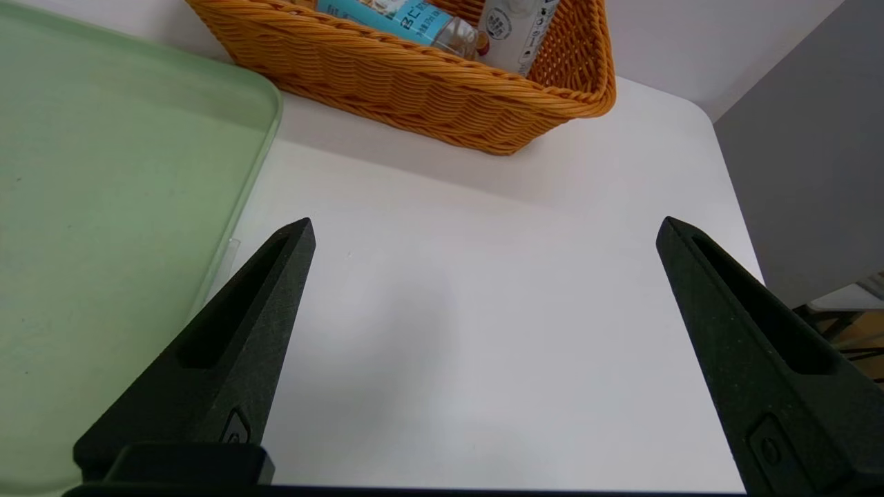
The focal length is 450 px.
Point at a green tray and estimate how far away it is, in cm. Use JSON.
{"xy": [139, 121], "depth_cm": 27.8}
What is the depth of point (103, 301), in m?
0.221
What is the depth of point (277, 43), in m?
0.272
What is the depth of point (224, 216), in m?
0.262
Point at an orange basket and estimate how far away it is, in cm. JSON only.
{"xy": [388, 78], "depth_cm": 28.7}
